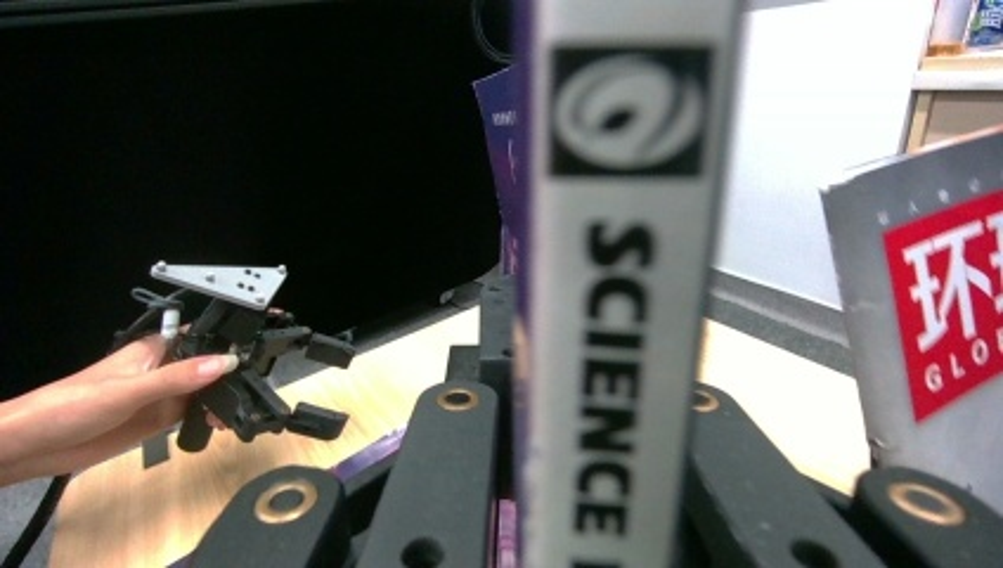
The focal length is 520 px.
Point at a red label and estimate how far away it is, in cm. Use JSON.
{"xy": [942, 249], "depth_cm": 12.7}
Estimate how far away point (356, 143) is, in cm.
138.1
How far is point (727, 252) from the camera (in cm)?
171.4
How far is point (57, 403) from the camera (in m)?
0.330
